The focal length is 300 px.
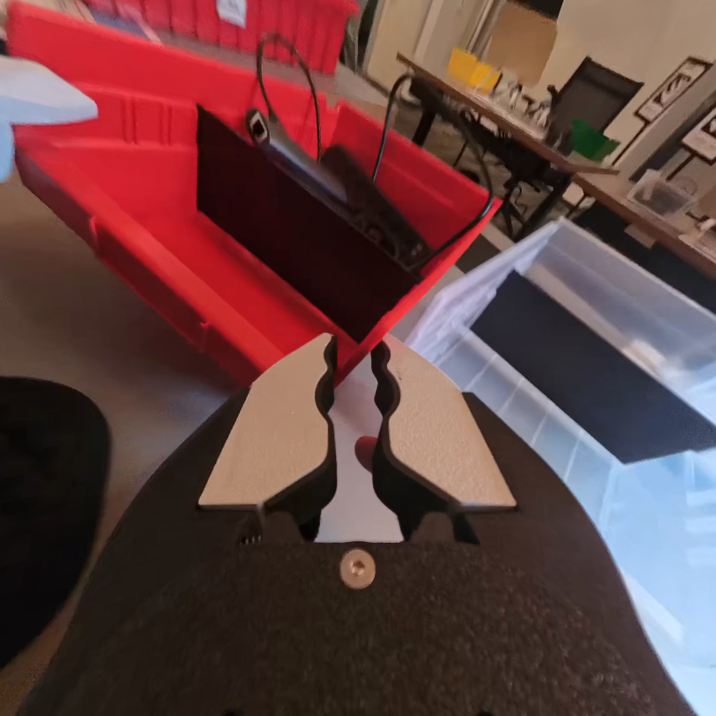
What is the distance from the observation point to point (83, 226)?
144 millimetres

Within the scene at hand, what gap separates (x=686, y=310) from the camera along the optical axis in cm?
29.4

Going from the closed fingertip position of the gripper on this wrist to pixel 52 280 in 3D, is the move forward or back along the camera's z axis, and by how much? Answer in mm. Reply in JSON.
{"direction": "forward", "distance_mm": 60}

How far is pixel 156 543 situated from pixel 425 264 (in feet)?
0.75

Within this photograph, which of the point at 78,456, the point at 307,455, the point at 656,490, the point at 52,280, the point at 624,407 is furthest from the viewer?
the point at 656,490

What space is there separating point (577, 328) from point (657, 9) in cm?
482.4

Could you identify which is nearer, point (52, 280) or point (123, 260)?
point (123, 260)

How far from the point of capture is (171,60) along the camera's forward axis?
0.18m

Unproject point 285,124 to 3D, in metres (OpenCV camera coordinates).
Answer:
(-0.063, -0.202, 0.260)

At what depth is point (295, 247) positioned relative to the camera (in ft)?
0.67

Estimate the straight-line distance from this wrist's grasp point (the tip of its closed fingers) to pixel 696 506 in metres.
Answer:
0.28

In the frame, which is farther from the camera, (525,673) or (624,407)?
(624,407)

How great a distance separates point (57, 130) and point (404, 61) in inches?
85.31

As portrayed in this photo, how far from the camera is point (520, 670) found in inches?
1.56

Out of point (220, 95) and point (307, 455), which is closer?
point (307, 455)

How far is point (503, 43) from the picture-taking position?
1.48m

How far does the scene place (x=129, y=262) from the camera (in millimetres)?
139

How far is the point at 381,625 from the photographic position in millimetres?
43

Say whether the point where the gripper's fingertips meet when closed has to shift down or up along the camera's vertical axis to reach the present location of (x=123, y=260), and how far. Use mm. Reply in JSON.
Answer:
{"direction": "up", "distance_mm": 37}

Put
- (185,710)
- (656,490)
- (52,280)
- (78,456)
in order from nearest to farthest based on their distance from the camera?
(185,710) → (78,456) → (52,280) → (656,490)

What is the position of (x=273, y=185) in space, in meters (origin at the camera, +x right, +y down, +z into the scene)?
(-0.054, -0.110, 0.192)

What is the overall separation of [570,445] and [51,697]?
0.33 metres

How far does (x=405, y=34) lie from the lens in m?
4.06

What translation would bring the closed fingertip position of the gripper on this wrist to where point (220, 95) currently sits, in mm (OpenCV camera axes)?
(-95, -173, 64)

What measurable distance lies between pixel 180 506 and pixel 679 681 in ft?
1.01

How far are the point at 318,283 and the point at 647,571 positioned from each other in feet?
1.04

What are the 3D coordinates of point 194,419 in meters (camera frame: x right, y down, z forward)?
(-0.099, 0.037, 0.181)
